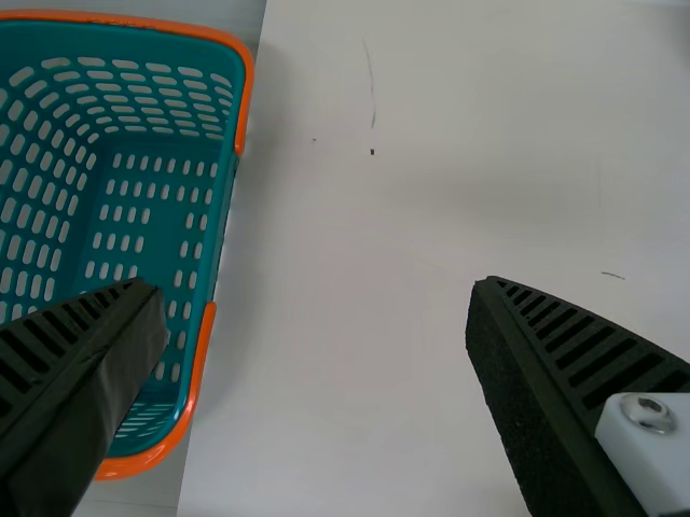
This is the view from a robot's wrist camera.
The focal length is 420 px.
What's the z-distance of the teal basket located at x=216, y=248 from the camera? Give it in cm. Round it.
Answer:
roughly 33 cm
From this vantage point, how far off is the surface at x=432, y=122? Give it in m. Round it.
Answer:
roughly 0.43 m
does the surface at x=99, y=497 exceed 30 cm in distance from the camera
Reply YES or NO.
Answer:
YES
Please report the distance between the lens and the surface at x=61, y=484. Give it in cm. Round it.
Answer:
roughly 7 cm
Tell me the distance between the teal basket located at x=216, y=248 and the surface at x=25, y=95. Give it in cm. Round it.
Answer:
roughly 29 cm
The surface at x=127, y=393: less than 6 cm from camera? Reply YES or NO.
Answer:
NO
